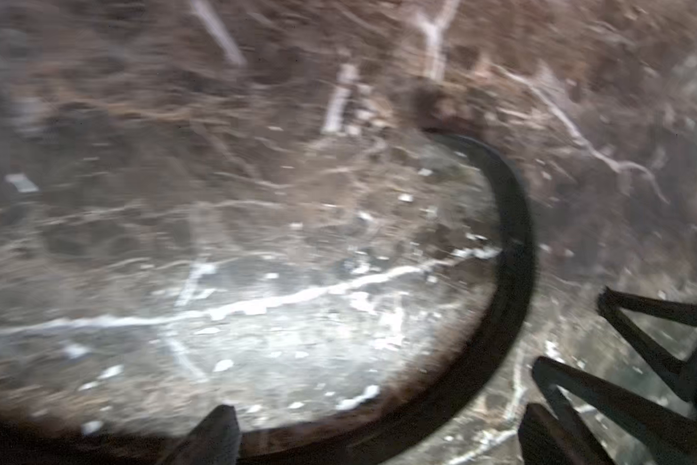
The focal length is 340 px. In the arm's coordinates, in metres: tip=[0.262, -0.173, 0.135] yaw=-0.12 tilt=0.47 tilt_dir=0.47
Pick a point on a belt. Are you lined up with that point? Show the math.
Belt: pixel (515, 248)
Spot straight below the gripper: (297, 276)
Offset right in the image ≈ 0.163 m
Offset up in the image ≈ 0.001 m
Image right, in the arm's axes = (cos(yaw), sin(yaw)) = (cos(-0.12), sin(-0.12)) = (0.993, -0.120)
Image up, in the arm's axes = (-sin(yaw), cos(yaw)) = (0.120, 0.993)
Move = offset right * image right + offset up * image up = 0.163 * (0.993, -0.120) + 0.001 * (0.120, 0.993) = (0.162, -0.019) m
New position = tip + move = (0.262, -0.173) + (0.162, -0.019) = (0.424, -0.192) m
Length of the move = sqrt(0.162^2 + (-0.019)^2) = 0.163 m
Lined up (within 0.02 m)? 0.163 >= 0.02, so no
